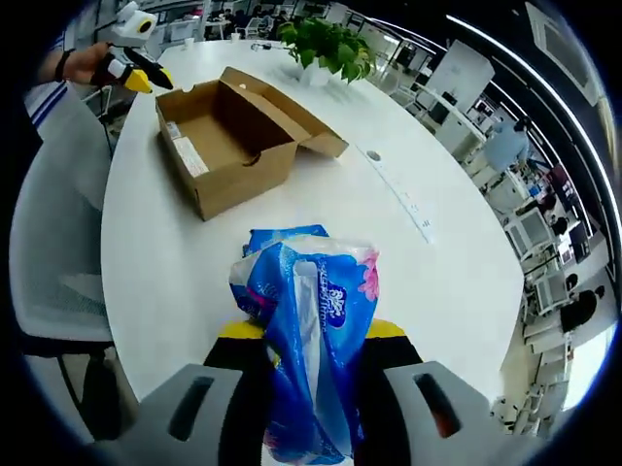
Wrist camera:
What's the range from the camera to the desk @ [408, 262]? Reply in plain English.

It's about 0.336 meters away.

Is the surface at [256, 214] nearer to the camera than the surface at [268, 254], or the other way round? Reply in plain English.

The surface at [268, 254], I think.

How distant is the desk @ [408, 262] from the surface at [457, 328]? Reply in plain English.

Straight line: 0.182 meters.

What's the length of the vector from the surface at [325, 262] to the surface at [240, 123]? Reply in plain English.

Around 0.378 meters, point to point.

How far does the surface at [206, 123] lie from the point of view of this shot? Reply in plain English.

The depth is 0.366 meters.

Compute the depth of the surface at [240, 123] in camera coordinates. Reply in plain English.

0.353 meters or so.

